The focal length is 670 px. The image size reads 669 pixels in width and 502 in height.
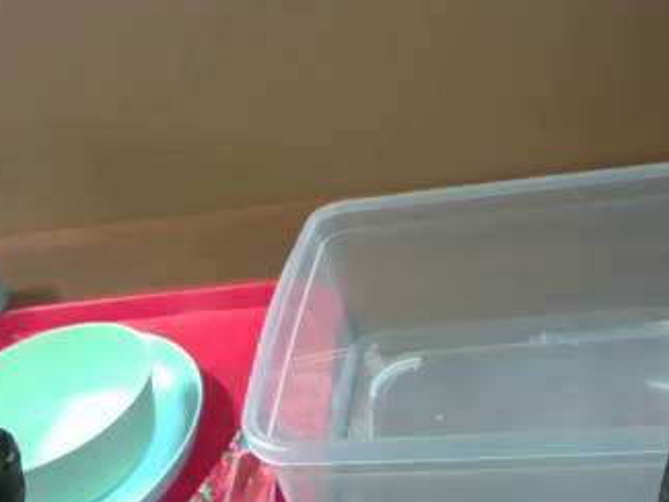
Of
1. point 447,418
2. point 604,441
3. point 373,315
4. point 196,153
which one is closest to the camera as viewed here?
point 604,441

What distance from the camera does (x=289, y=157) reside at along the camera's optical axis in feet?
2.016

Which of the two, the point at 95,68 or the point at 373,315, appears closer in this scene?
the point at 373,315

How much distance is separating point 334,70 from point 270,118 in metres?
0.073

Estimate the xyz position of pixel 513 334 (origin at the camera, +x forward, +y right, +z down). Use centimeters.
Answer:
(38.8, 10.4, 4.8)

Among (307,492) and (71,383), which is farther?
(71,383)

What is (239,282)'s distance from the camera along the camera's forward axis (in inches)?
20.41

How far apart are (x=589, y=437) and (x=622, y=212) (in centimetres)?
17.5

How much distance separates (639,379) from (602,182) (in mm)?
104

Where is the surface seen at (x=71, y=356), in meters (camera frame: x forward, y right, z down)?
(0.404, -0.158, 0.063)

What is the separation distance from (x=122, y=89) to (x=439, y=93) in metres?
0.284

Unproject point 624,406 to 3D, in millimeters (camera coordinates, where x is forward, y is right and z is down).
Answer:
(331, 143, 76)

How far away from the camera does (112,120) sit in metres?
0.616

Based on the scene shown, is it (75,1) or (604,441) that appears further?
(75,1)

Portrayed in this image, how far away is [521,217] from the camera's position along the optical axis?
1.144 ft

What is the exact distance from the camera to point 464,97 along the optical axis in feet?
1.862

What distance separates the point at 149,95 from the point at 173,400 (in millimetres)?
324

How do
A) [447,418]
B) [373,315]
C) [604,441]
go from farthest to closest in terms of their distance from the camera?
1. [373,315]
2. [447,418]
3. [604,441]

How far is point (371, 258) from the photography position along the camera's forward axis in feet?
1.204

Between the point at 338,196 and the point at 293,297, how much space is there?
1.127ft

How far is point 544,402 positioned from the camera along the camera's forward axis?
344 millimetres

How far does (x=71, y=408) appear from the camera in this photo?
0.406m

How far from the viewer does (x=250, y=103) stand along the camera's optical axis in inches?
23.33
